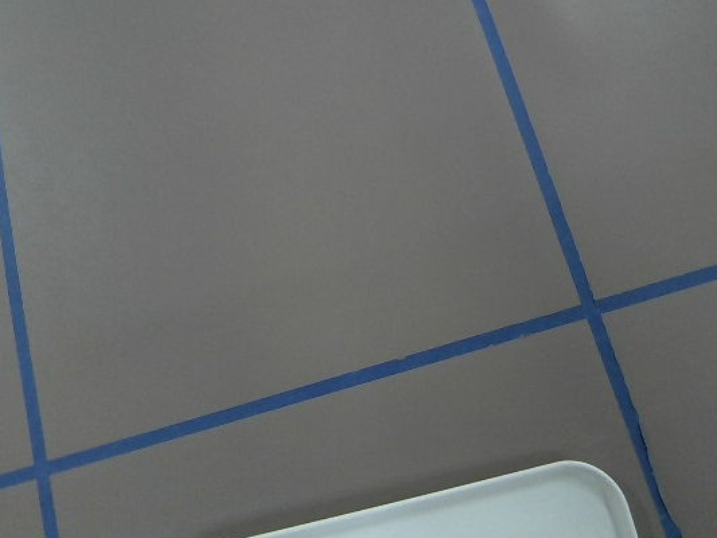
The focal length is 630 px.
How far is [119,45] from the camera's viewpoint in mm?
513

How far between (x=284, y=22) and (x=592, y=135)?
25.3cm

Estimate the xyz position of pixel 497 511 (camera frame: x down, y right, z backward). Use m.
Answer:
(0.156, 0.089, -0.404)

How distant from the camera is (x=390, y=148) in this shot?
1.518 feet

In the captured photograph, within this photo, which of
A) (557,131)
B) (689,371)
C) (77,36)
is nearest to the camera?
(689,371)

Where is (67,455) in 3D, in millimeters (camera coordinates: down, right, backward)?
(133, -206, -454)

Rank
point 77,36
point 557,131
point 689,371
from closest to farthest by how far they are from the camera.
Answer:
point 689,371
point 557,131
point 77,36

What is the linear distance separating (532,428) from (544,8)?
30.9 centimetres

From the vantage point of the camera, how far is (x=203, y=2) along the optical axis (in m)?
0.510

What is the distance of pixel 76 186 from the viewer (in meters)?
0.494

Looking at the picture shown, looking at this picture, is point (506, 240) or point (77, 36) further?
point (77, 36)

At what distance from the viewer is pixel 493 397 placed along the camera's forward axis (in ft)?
1.375

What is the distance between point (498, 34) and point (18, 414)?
1.489 feet

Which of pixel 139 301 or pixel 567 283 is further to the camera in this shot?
pixel 139 301

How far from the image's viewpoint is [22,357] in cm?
47.3

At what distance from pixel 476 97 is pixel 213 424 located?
303mm

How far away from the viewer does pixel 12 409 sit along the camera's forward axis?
466 mm

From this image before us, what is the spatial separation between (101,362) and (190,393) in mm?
72

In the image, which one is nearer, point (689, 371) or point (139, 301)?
point (689, 371)

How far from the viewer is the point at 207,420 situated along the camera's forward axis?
0.444 metres

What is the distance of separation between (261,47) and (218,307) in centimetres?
20.7

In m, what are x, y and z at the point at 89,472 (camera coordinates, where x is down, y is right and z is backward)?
(0.144, -0.189, -0.449)

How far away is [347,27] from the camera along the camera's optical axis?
1.597 feet
